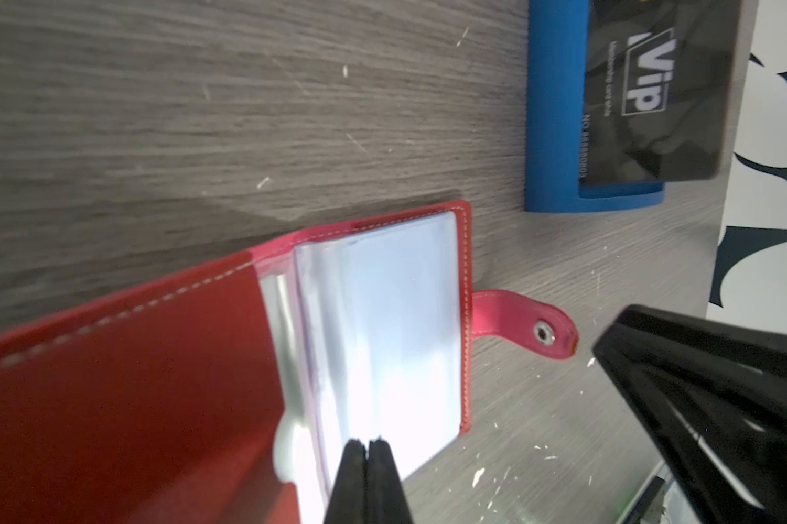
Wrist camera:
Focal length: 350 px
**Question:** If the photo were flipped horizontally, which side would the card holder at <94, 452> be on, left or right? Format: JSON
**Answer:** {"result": "right"}

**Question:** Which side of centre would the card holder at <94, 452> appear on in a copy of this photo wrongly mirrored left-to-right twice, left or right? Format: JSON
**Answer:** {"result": "left"}

